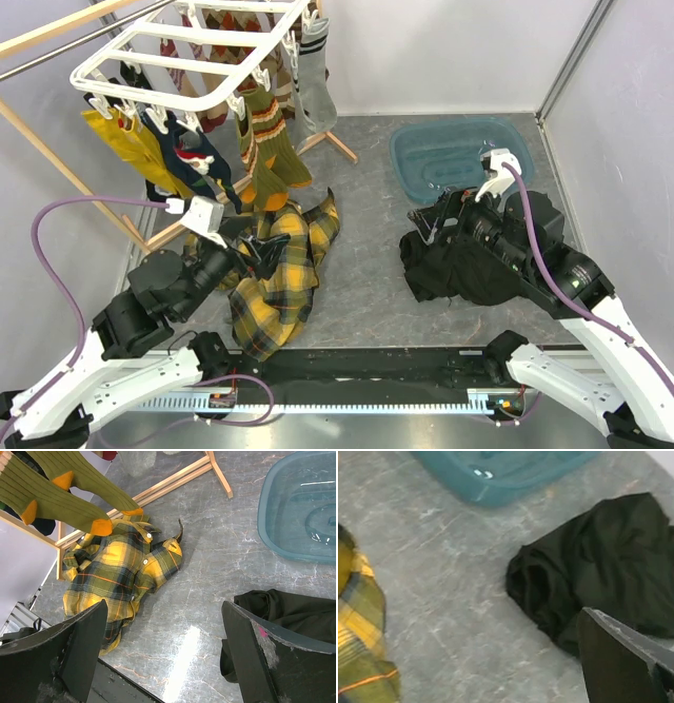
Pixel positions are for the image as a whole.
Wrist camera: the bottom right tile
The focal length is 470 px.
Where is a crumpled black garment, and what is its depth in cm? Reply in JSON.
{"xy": [615, 569], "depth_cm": 58.5}
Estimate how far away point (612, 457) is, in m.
0.82
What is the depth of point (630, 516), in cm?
63.9
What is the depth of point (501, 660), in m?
0.53
